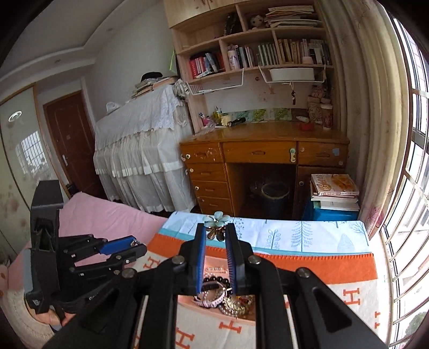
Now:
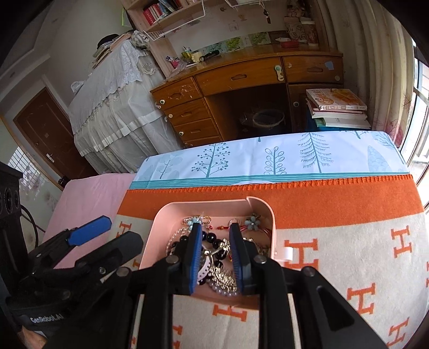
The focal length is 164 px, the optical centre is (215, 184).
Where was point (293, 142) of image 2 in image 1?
[288, 228]
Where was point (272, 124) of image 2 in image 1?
[277, 197]
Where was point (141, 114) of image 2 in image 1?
[166, 161]
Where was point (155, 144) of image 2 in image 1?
[171, 190]
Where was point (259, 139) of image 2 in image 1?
[265, 221]
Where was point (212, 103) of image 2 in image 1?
[230, 169]
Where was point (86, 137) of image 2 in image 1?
[106, 159]
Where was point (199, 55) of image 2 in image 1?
[228, 119]
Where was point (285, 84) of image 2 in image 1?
[296, 165]
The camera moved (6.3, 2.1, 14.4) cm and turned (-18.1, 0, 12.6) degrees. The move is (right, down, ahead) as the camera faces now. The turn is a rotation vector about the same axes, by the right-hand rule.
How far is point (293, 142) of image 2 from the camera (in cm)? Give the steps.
Match in image 1: (288, 228)
Lens distortion: too large to triangulate
Depth by eye ≈ 28.6 cm
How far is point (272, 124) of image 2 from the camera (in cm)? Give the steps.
Match in image 1: (277, 197)
Lens distortion: too large to triangulate
Depth by eye ≈ 100.2 cm
